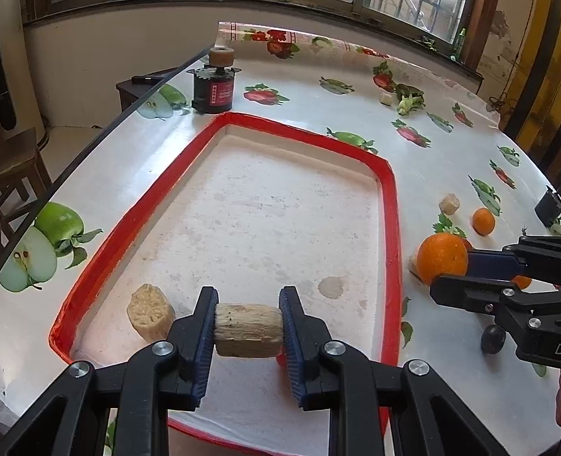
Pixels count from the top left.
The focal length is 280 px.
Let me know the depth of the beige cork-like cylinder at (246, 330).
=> It's 4.1 inches away.
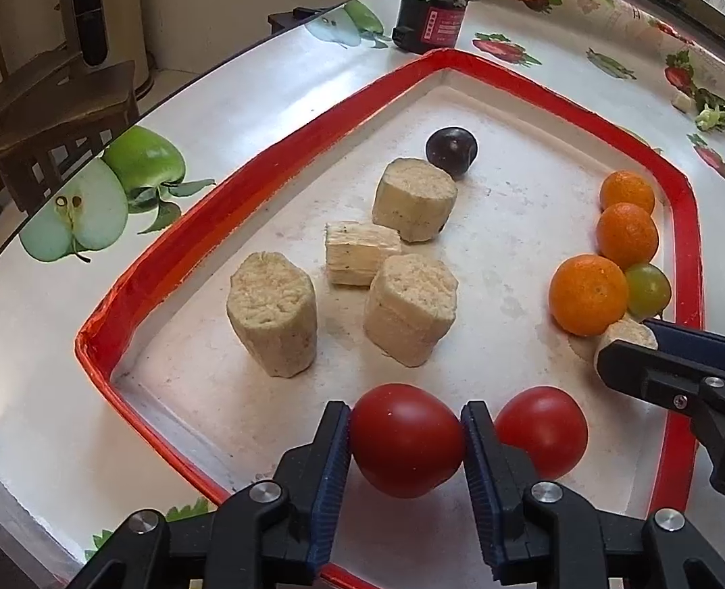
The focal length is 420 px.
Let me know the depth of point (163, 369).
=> It's 5.5 inches away.
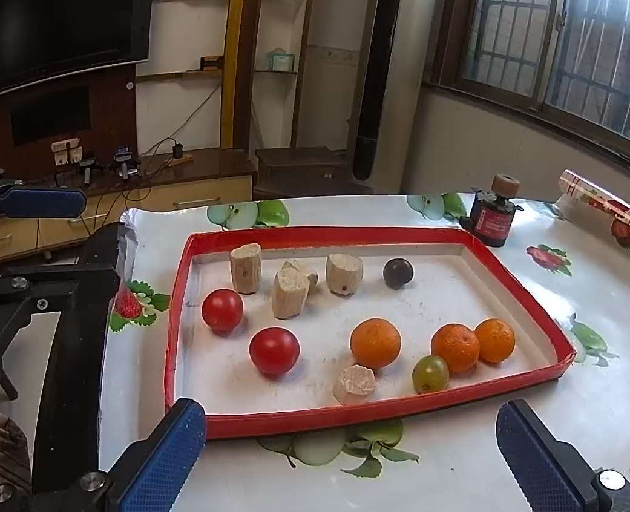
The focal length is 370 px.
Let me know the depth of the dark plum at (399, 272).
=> It's 13.1 inches away.
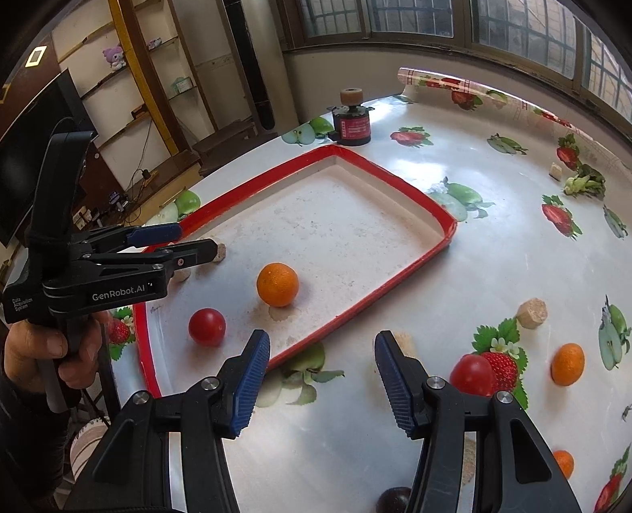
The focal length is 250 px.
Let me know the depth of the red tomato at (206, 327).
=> It's 6.9 inches away.
